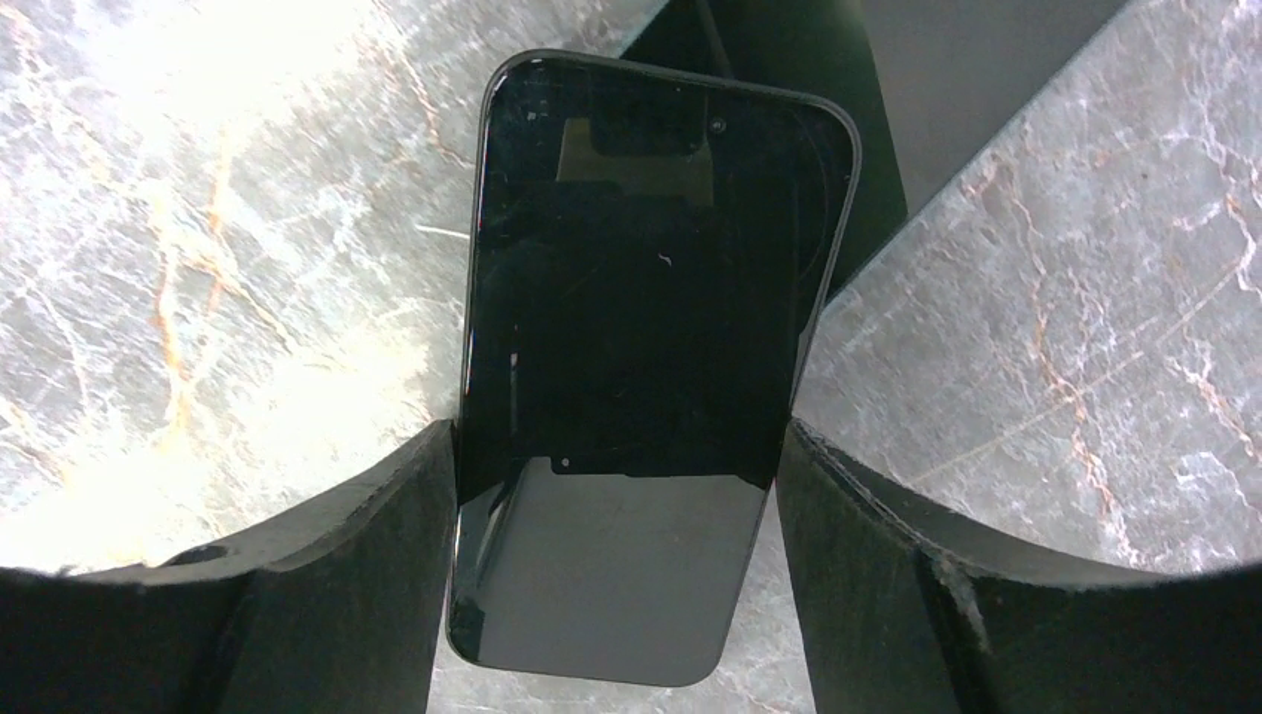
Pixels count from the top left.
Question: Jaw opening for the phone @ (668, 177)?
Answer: About 0.070m.

